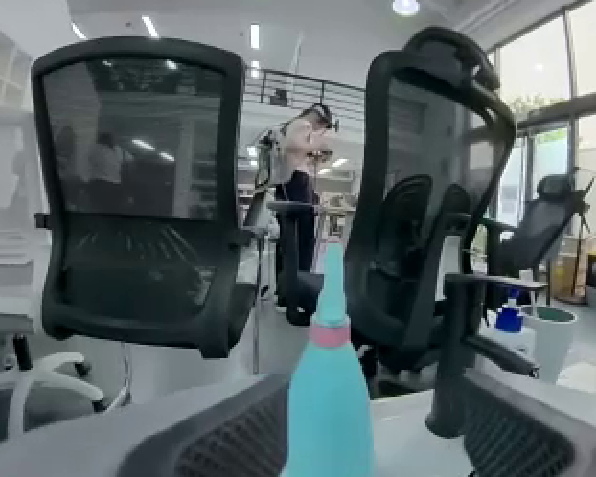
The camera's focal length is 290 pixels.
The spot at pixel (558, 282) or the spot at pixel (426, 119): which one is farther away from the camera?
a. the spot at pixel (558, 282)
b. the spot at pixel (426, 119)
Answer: a
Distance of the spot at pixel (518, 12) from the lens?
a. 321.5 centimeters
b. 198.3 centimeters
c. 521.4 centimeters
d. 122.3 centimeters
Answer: a
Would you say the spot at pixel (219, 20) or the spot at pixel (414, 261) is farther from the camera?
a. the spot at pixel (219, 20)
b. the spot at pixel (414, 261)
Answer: a
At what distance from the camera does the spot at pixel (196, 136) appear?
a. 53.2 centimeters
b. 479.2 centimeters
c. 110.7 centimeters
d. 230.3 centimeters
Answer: a
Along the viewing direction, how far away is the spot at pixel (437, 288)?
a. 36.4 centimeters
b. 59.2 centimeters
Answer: b
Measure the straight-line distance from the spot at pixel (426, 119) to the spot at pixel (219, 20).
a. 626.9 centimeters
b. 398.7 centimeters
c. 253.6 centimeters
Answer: a
